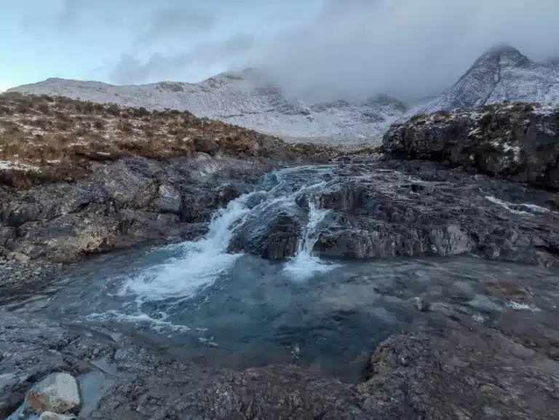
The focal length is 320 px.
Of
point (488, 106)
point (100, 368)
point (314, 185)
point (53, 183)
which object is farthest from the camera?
point (488, 106)

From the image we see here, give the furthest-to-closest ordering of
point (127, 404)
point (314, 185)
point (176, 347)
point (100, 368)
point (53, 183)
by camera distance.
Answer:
point (314, 185)
point (53, 183)
point (176, 347)
point (100, 368)
point (127, 404)

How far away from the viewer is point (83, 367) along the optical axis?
667cm

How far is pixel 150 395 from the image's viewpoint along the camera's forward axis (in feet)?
18.8

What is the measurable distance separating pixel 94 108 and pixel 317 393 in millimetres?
36362

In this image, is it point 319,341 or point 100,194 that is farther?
point 100,194

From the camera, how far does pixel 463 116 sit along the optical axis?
92.6ft

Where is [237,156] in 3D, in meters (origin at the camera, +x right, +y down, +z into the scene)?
(-4.10, -5.21, 31.70)

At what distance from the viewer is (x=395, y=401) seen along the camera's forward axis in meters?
5.40

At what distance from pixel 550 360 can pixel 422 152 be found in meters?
26.0

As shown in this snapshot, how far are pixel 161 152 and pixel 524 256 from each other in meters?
23.2

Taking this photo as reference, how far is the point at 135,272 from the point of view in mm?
13188

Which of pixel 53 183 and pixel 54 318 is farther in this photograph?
pixel 53 183

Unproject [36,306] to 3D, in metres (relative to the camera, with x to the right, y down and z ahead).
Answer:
(-7.65, 3.05, 10.20)

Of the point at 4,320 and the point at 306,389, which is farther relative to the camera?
the point at 4,320

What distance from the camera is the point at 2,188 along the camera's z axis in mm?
15539

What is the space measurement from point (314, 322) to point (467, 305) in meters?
4.52

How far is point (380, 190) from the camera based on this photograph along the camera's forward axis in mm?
19562

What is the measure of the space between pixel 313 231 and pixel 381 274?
4255mm

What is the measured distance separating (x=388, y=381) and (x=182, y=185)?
60.6 ft

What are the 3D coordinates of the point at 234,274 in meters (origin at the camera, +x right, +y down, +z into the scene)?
(-1.86, 2.64, 13.21)

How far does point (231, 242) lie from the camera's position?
16.2 metres

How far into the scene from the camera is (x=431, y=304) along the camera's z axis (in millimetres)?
9633
